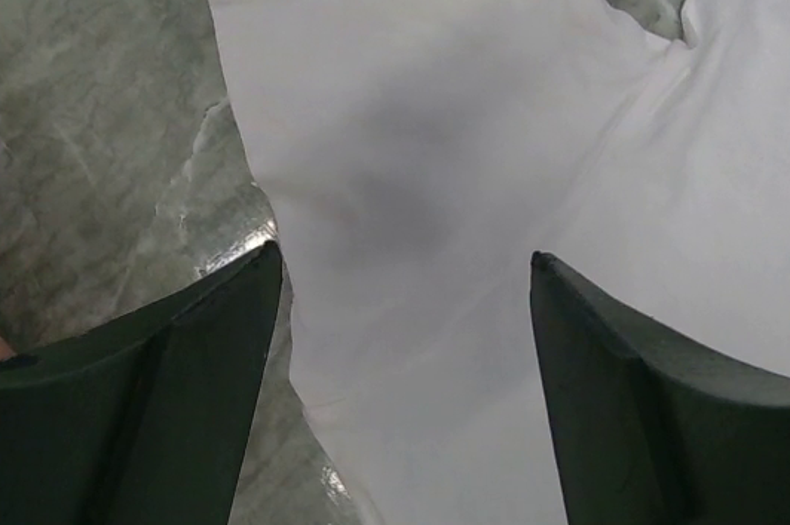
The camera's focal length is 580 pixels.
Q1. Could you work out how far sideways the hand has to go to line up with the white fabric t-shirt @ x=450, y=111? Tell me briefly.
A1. Probably 0.015m to the right.

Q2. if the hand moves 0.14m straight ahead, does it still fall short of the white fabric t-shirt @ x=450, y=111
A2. No

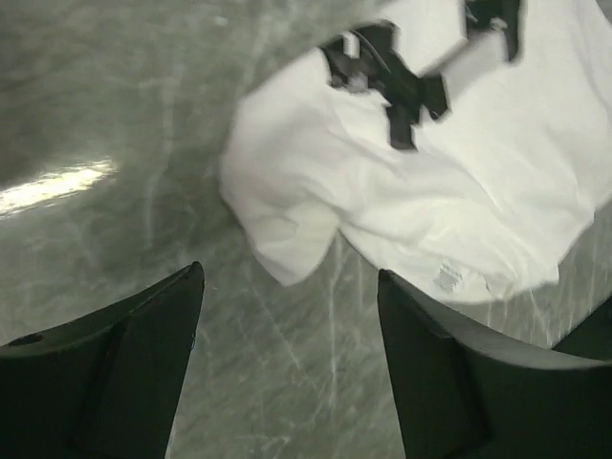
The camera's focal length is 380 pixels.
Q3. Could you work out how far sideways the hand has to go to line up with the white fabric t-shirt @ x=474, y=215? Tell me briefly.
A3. Probably 0.170m to the right.

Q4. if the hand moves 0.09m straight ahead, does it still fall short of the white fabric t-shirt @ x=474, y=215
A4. Yes

